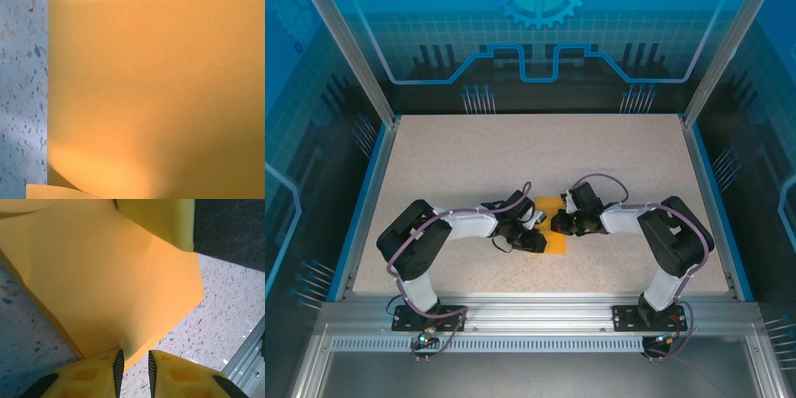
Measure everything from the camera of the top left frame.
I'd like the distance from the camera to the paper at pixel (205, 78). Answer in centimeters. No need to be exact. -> 8
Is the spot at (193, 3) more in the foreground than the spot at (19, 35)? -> Yep.
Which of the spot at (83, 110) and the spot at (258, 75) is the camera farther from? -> spot at (83, 110)
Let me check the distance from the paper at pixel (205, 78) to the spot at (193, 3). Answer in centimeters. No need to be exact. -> 2
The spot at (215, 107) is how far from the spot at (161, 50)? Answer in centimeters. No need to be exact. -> 2
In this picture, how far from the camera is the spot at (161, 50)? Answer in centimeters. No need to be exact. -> 8
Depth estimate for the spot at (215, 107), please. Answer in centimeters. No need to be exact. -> 7
